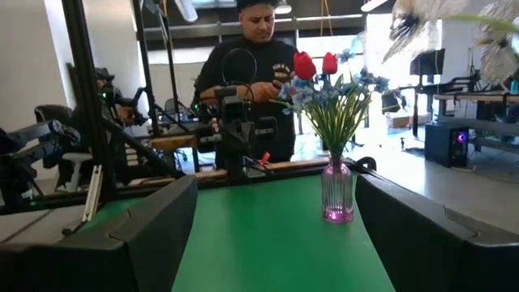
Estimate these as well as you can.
The red tulip @ (305, 70) — how wide is it in reality, in cm? Spell it out.
four centimetres
At what distance from the camera does the pink vase appear, in cm? Spell it out.
fifty-one centimetres
So how far is the red tulip @ (305, 70) from the pink vase @ (336, 177), in cm? Spell it out.
twenty-one centimetres
